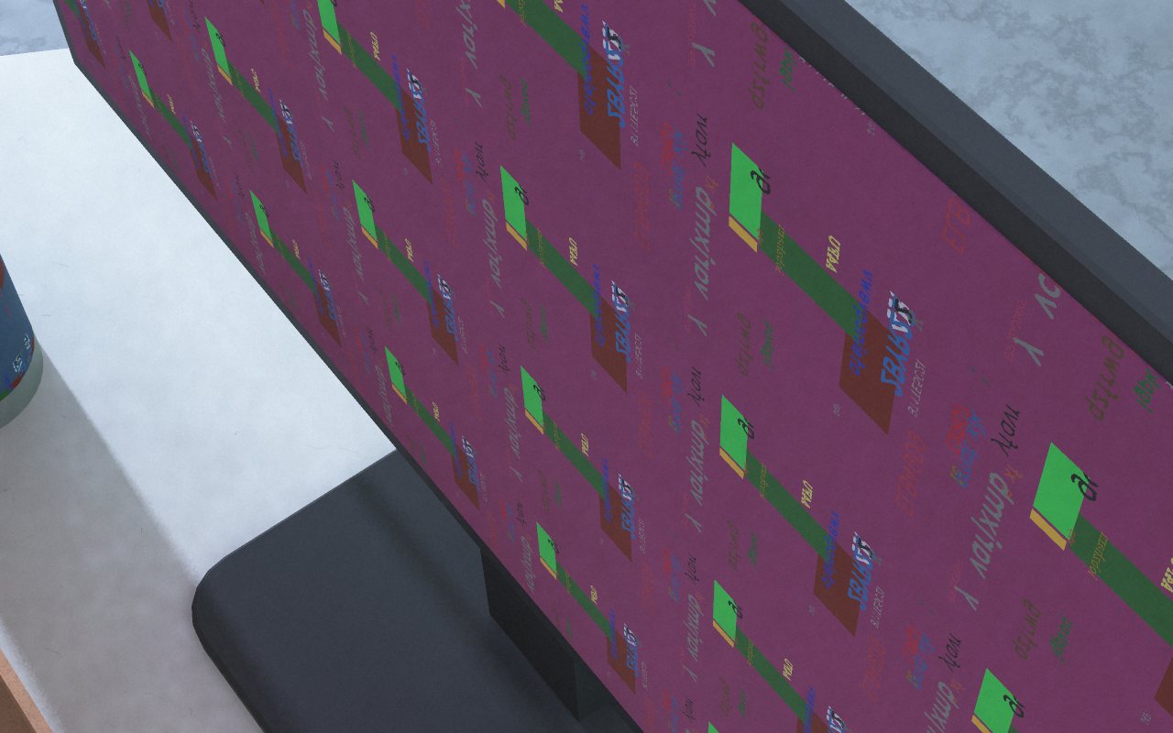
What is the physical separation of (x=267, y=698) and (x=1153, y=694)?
454 millimetres

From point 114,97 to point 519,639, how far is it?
255 millimetres

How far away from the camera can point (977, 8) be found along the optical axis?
178.1cm

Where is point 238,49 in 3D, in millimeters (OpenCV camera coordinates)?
(-102, -93, 601)

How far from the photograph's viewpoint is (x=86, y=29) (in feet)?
2.479

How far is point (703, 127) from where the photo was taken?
373 millimetres

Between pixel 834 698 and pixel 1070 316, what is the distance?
0.189 m

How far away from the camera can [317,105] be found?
1.853ft

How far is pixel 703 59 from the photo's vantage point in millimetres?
359

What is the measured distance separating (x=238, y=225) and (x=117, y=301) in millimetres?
160

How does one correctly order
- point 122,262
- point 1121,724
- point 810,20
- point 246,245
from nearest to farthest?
1. point 810,20
2. point 1121,724
3. point 246,245
4. point 122,262

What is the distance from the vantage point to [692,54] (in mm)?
361

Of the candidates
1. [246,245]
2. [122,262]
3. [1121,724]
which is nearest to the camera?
[1121,724]

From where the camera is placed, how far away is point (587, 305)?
47.1cm

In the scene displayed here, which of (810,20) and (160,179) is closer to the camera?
(810,20)

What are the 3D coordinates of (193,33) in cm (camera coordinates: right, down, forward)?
(-12.1, -10.3, 63.3)

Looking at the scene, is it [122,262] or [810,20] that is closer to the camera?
[810,20]

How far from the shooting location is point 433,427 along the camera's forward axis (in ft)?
2.113

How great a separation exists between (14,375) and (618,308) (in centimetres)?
42.6

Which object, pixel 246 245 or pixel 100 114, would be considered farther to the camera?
pixel 100 114

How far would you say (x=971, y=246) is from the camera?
0.317 meters

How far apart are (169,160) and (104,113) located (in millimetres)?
178

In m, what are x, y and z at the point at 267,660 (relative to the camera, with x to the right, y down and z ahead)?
(-0.117, 0.107, 0.750)
